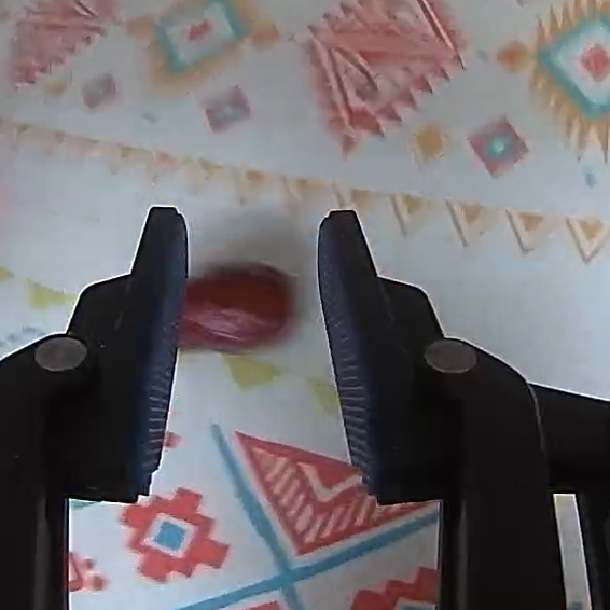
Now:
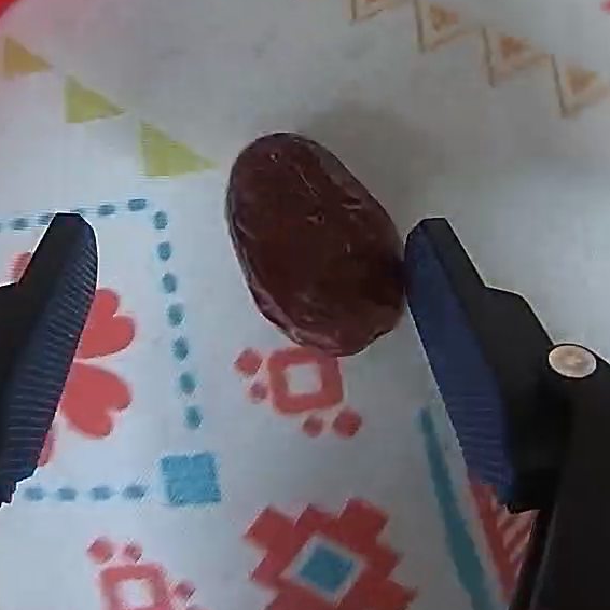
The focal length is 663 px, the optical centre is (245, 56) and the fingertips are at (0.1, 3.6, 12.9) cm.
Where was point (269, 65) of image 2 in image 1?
[101, 227]
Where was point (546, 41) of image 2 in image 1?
[280, 166]
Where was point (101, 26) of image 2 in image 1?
out of view
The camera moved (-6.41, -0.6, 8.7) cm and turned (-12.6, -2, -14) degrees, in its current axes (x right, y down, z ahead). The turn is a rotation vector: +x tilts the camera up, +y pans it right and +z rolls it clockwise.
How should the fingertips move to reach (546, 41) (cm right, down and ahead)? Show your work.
In image 1: (280, 166)
Lens distortion: too large to triangulate
Estimated depth ≈ 16.9 cm
Right of the camera ≈ 8.3 cm
Down from the camera ≈ -0.4 cm
From the fingertips = (right, down, depth) − fingertips = (8.3, -0.4, 16.9) − (0.1, 3.6, 12.9) = (8.2, -4.0, 4.0) cm
Between the fingers? no
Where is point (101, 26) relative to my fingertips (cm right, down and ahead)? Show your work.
In image 1: out of view, so can't triangulate
Estimated depth ≈ 19.9 cm
Right of the camera = (x − centre x) × depth ÷ focal length = (101 − 245) × 19.9 ÷ 663 = -4.3 cm
Down from the camera = (y − centre y) × depth ÷ focal length = (26 − 56) × 19.9 ÷ 663 = -0.9 cm
From the fingertips = (right, down, depth) − fingertips = (-4.3, -0.9, 19.9) − (0.1, 3.6, 12.9) = (-4.4, -4.5, 7.0) cm
Between the fingers? no
